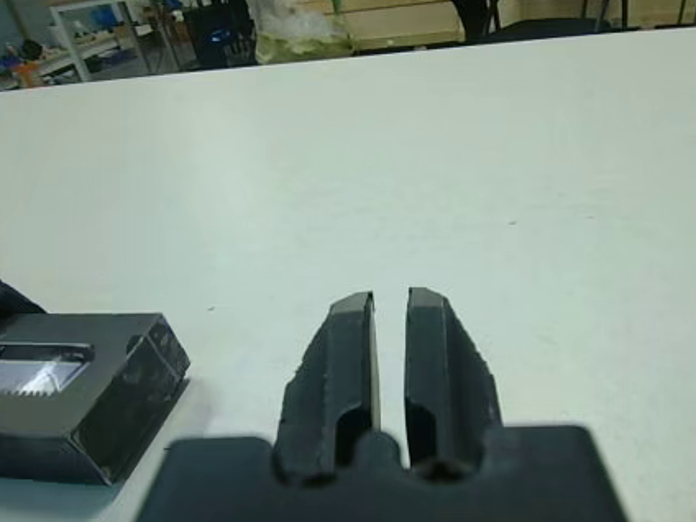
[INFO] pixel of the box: [119, 409]
